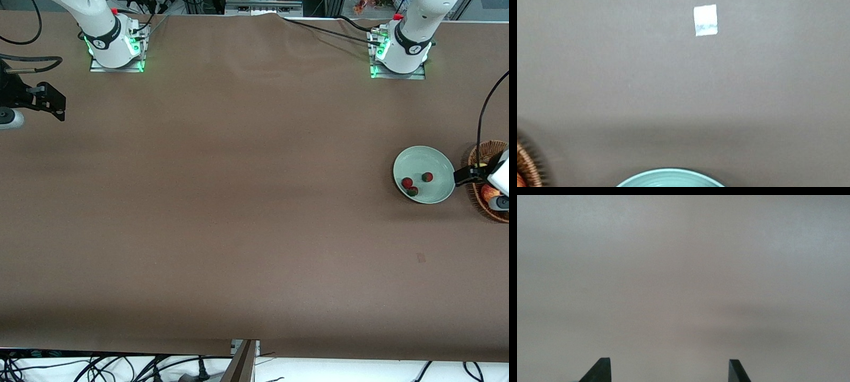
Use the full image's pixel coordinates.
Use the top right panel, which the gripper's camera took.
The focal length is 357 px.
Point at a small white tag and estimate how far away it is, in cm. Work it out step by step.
Location: (705, 19)
Edge pixels: (704, 5), (707, 35)
Size in pixels = √((707 - 704)² + (35 - 5)²) = 30 px
Physical size ≈ 3.1 cm
Depth = focal length · physical size / size in pixels = 357 · 3.1 / 30 = 36.9 cm
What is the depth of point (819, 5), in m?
0.376
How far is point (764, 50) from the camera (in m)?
0.390
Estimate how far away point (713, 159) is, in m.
0.421
